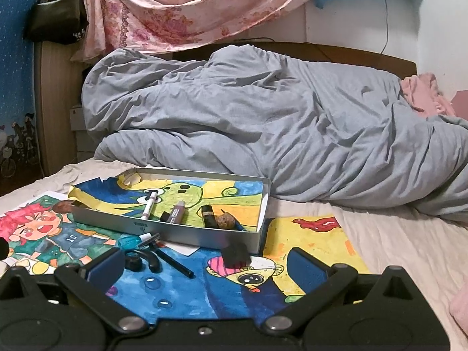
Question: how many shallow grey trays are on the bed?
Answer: There is one shallow grey tray on the bed.

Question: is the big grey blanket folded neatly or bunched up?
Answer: It's bunched up in a loose heap.

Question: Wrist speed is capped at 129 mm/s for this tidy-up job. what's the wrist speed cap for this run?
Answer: 129 mm/s

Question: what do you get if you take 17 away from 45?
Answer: 45 minus 17 is 28.

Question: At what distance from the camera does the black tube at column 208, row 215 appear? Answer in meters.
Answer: 0.409

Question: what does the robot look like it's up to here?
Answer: It seems to be sorting small items such as pens into or out of a shallow tray on a bed.

